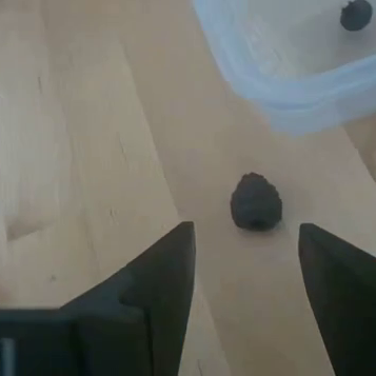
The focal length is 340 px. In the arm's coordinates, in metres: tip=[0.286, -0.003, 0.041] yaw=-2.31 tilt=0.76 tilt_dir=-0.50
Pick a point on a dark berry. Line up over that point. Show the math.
Dark berry: at (257, 202)
Going straight down, the gripper lands at: (264, 264)
Error right in the picture ≈ -0.001 m
Error up in the picture ≈ 0.025 m
Picture right, in the arm's axes = (cos(yaw), sin(yaw)) = (cos(-2.31), sin(-2.31)) = (-0.674, -0.739)
Picture up, in the arm's axes = (-sin(yaw), cos(yaw)) = (0.739, -0.674)
Move = error right · picture right + error up · picture up = -0.001 · (-0.674, -0.739) + 0.025 · (0.739, -0.674) = (0.019, -0.016) m
New position = tip + move = (0.286, -0.003) + (0.019, -0.016) = (0.305, -0.019) m
Distance to move = √(0.019² + (-0.016)²) = 0.025 m
Lined up before moving (within 0.02 m)? 0.025 ≥ 0.02, so no
